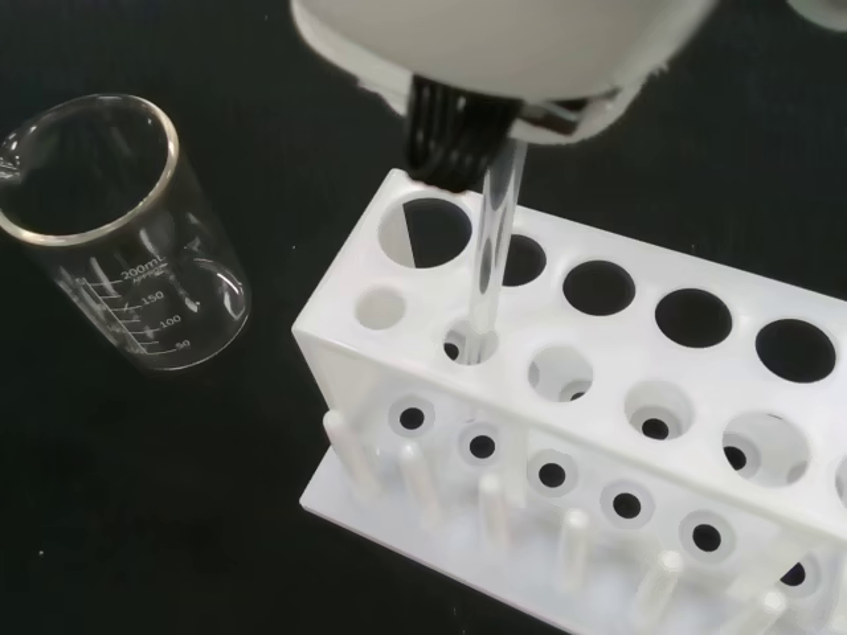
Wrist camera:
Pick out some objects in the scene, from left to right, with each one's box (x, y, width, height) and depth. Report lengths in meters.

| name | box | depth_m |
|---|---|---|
| glass beaker | [0, 95, 250, 275] | 0.328 |
| white test tube rack | [294, 171, 553, 464] | 0.222 |

